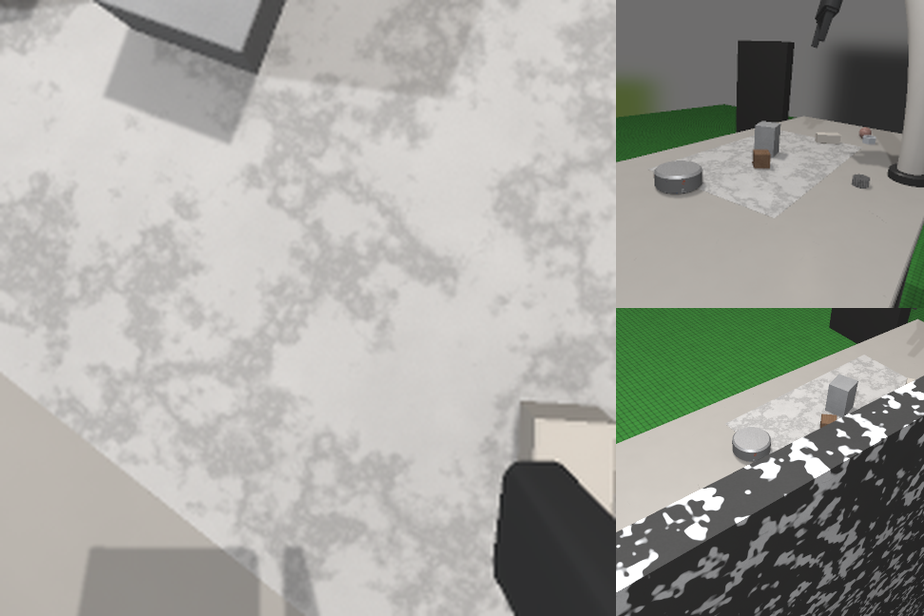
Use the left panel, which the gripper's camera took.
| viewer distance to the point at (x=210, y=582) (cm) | 40.7 |
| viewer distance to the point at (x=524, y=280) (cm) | 38.7 |
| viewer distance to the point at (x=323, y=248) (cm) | 38.6 |
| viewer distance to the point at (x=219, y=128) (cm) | 37.9 |
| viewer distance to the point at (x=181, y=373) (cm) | 39.4 |
